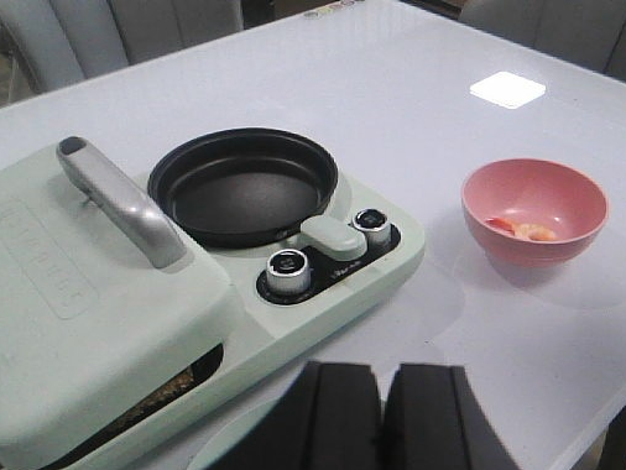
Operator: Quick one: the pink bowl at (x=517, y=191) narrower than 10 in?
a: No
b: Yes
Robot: b
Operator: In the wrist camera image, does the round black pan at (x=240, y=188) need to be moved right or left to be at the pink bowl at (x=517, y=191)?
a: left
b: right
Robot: b
